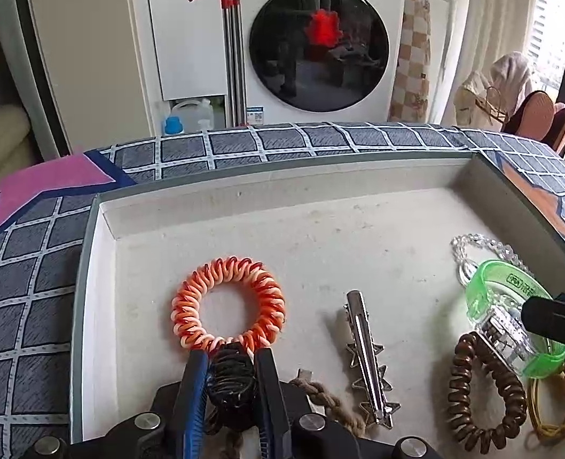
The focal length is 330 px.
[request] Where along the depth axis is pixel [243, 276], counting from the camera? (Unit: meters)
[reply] 0.159
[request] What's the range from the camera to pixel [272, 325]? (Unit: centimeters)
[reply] 13.8
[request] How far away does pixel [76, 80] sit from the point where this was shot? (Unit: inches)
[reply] 26.6
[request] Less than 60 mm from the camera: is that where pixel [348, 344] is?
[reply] no
